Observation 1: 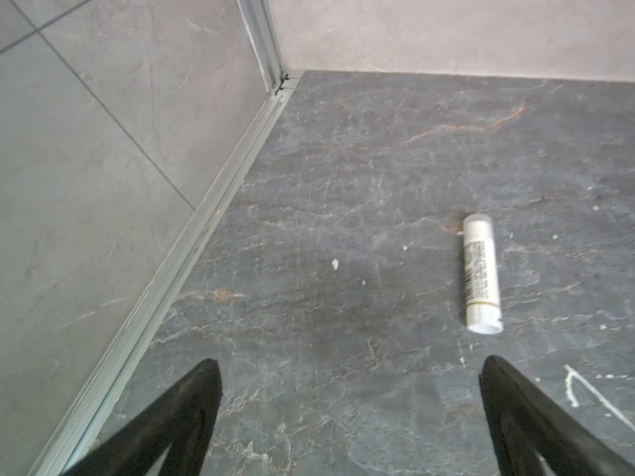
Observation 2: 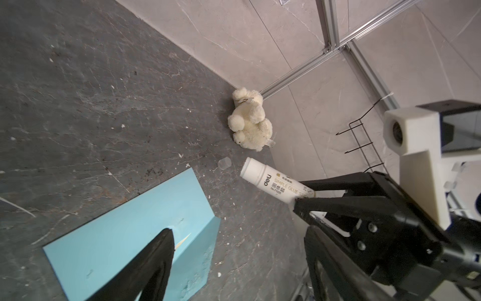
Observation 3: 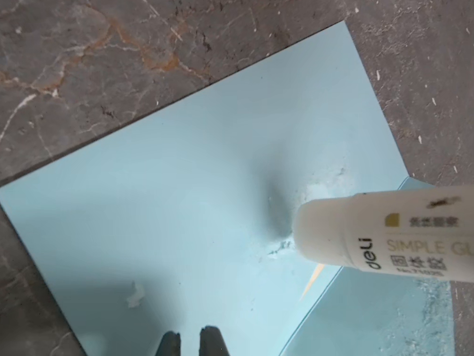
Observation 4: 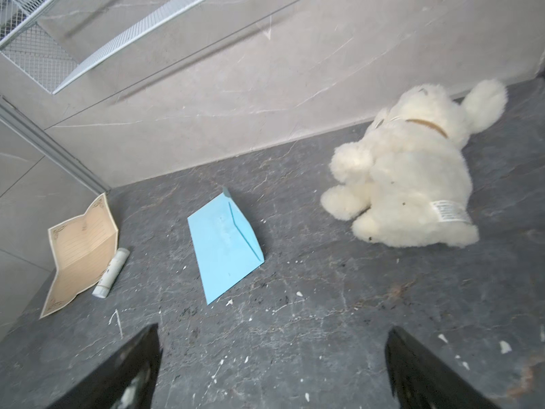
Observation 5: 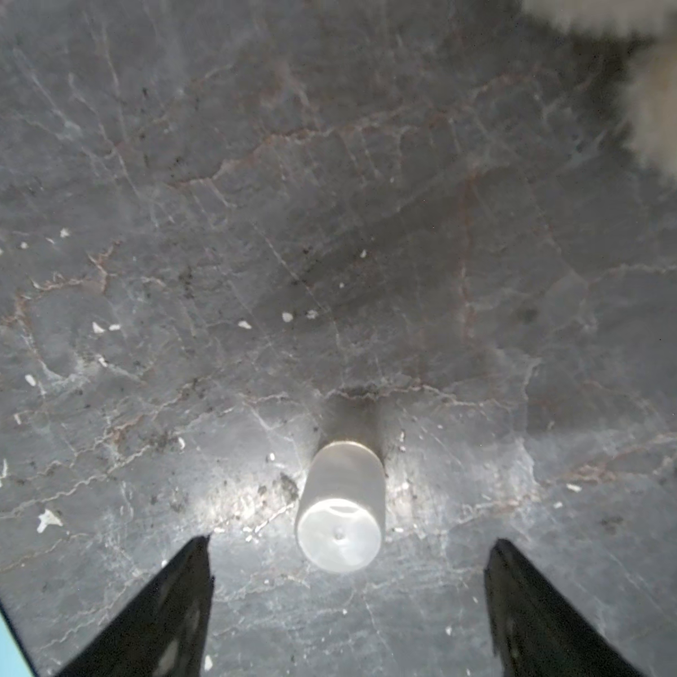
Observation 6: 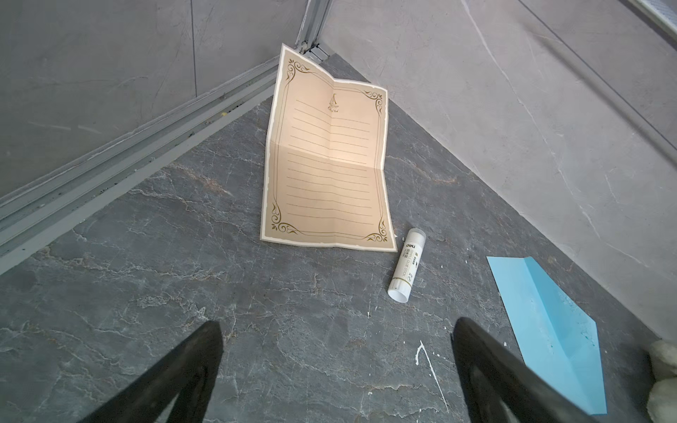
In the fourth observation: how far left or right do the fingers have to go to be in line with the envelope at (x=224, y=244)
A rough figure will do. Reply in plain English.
Roughly 9 cm left.
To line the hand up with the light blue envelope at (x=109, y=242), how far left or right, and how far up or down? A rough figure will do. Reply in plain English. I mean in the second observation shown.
Shift 16 cm left and 11 cm down.
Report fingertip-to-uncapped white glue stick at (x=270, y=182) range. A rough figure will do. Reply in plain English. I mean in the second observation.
About 8 cm straight-line.
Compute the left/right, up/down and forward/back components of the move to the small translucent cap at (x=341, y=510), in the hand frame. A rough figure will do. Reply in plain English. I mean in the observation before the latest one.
The fingertips need to go 0 cm left, 0 cm up and 1 cm forward.
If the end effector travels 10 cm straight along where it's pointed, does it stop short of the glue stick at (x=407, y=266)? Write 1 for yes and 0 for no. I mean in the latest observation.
1
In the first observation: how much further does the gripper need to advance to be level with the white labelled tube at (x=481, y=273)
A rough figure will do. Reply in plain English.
About 12 cm, forward only.
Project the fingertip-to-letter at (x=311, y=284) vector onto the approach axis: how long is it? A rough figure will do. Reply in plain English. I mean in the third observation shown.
5 cm ahead.
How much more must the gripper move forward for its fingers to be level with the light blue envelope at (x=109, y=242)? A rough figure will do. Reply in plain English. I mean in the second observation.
7 cm ahead.
